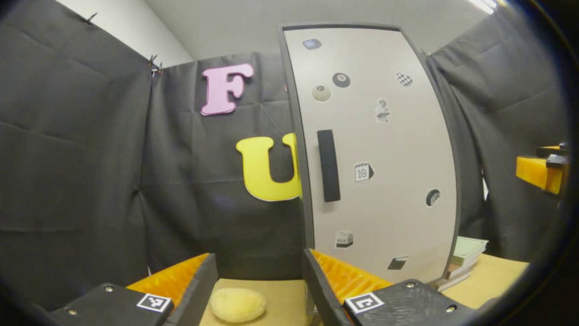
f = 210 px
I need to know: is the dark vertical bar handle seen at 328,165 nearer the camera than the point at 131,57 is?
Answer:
Yes.
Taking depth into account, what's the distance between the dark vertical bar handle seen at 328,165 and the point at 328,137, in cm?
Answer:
I get 6.7 cm.
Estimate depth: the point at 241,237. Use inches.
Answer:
That's 31.5 in.
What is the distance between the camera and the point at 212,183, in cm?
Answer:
The point at 212,183 sits about 82.6 cm away.
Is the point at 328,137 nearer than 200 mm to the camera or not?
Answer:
No.
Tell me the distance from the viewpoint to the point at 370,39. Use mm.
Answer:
It's roughly 439 mm from the lens.
